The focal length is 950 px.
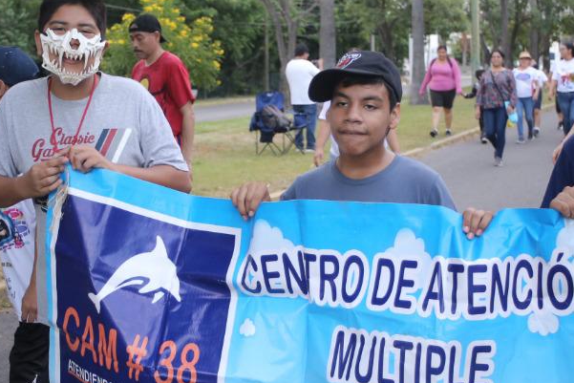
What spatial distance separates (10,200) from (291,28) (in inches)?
1075

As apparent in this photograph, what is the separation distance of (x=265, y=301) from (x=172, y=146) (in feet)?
2.87

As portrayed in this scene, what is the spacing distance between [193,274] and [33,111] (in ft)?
3.23

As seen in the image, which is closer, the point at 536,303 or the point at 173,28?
the point at 536,303

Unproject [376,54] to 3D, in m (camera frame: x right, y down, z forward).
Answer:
(0.27, -0.41, 2.89)

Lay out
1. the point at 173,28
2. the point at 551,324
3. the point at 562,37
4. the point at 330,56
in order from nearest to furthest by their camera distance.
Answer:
the point at 551,324
the point at 173,28
the point at 330,56
the point at 562,37

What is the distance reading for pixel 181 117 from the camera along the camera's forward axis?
7590 millimetres

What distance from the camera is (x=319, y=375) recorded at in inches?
109

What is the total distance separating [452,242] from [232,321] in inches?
28.0

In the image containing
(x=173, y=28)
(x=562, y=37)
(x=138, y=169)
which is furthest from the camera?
(x=562, y=37)

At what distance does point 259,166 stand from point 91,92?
12.3m

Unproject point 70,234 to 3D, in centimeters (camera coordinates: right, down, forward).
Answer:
(-71, 14, 306)

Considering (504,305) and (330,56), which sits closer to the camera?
(504,305)

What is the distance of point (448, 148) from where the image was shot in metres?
19.0

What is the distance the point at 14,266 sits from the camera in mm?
4078

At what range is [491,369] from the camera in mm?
2644

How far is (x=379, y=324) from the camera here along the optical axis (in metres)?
2.75

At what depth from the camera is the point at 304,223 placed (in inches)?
114

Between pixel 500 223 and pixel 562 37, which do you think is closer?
pixel 500 223

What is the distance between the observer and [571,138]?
2.71 meters

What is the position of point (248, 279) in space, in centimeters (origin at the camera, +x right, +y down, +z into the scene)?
(-12, 27, 293)

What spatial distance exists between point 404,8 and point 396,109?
43.9m

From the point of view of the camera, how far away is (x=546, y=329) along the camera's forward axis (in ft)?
8.66
